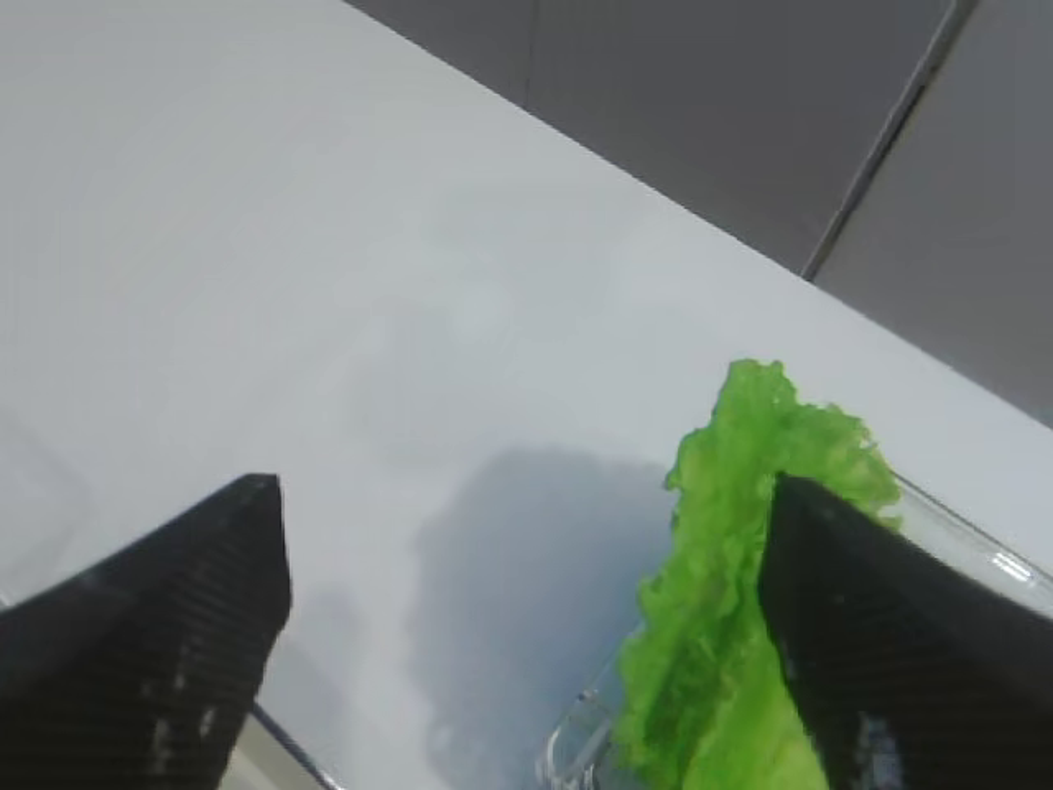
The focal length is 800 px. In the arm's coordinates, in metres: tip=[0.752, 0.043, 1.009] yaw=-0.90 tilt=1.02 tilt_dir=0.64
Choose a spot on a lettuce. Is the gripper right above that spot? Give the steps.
Lettuce: at (724, 626)
Where the gripper would land: (491, 763)
Offset right in the image ~ 0.052 m
Offset up in the image ~ 0.014 m
Image right, in the arm's axes = (cos(yaw), sin(yaw)) = (cos(-0.90), sin(-0.90)) = (0.622, -0.783)
Image up, in the arm's axes = (-sin(yaw), cos(yaw)) = (0.783, 0.622)
Move = offset right * image right + offset up * image up = 0.052 * (0.622, -0.783) + 0.014 * (0.783, 0.622) = (0.043, -0.032) m
Goal = tip + move = (0.752, 0.043) + (0.043, -0.032) = (0.795, 0.011) m
Length of the move = sqrt(0.043**2 + (-0.032)**2) = 0.054 m
Lined up (within 0.02 m)? 0.054 >= 0.02, so no
